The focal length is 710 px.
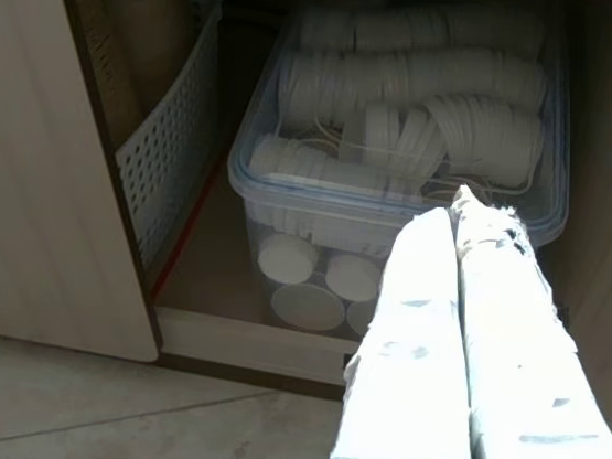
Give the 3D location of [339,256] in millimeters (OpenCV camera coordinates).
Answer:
(34, 28, 697)

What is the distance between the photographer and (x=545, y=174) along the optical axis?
667 millimetres

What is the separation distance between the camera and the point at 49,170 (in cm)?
59.8

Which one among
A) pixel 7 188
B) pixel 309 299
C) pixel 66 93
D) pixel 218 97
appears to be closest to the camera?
pixel 66 93

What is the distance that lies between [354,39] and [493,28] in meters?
0.168

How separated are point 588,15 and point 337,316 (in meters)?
0.436

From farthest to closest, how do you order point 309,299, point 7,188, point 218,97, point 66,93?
point 218,97
point 309,299
point 7,188
point 66,93

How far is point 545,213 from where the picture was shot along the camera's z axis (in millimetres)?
600

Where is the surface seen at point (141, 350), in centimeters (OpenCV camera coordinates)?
(-17.5, 13.2, 78.7)

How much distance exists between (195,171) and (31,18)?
41.5cm

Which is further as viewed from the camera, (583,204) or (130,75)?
(130,75)

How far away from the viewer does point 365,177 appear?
65.0cm

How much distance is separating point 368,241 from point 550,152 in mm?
203

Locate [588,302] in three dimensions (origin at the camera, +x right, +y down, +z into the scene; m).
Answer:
(0.241, 0.063, 0.576)

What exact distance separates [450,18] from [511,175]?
0.224 m

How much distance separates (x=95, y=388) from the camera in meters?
0.835

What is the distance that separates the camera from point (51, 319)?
0.781 metres

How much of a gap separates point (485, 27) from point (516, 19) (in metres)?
0.045

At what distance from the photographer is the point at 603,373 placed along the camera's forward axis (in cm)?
52.4

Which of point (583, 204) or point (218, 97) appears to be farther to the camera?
point (218, 97)

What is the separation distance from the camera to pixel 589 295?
57.8 cm

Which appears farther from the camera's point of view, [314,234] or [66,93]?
[314,234]

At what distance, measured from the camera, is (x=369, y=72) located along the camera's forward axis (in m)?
0.761
